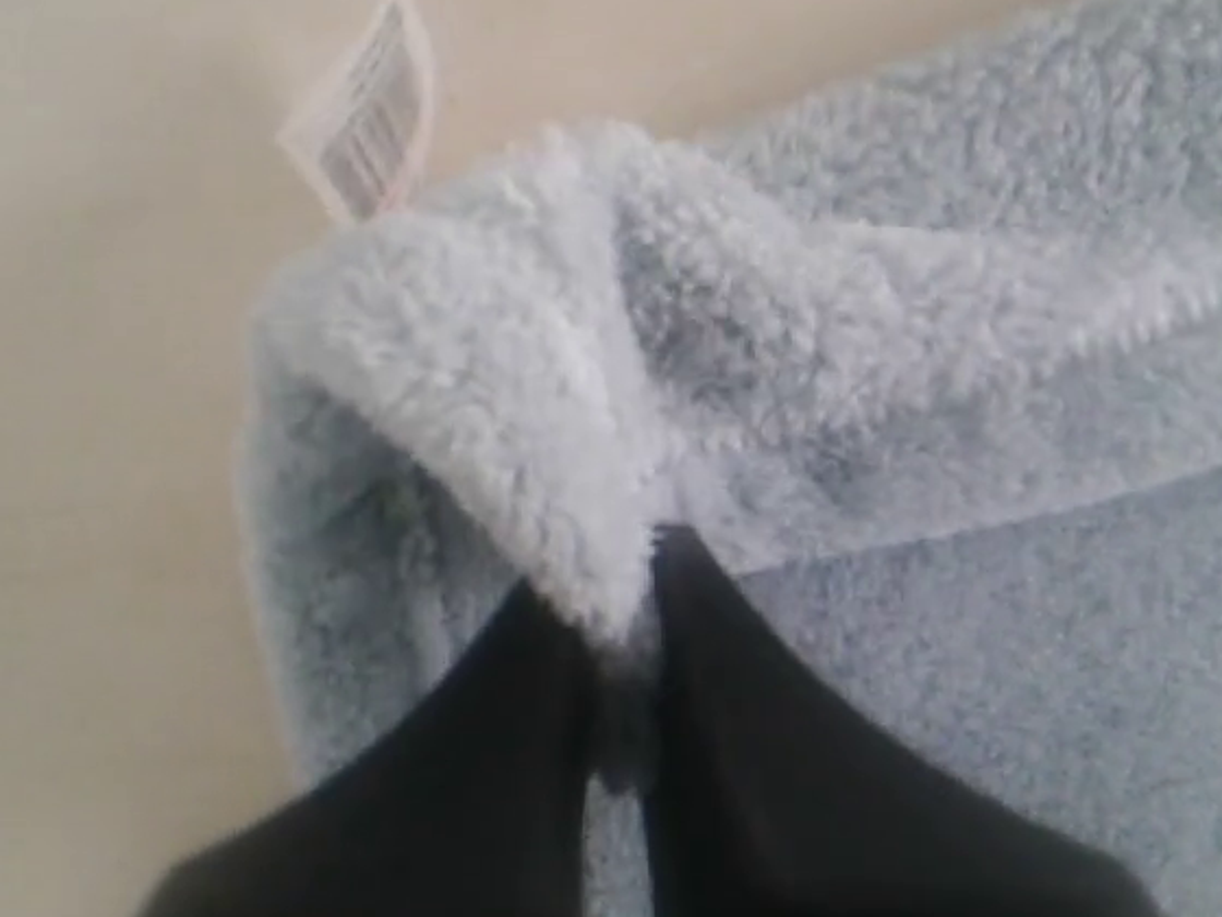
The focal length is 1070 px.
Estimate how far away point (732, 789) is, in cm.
6.6
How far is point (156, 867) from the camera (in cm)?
14.7
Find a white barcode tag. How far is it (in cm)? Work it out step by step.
Position in the image: (372, 103)
Opposite edges: (317, 198), (431, 45)
Size in pixels = √((431 - 317)² + (198 - 45)²) = 191 px
True size ≈ 2.7 cm
Distance = focal length · true size / size in pixels = 1070 · 2.7 / 191 = 15.1 cm
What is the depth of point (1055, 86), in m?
0.14
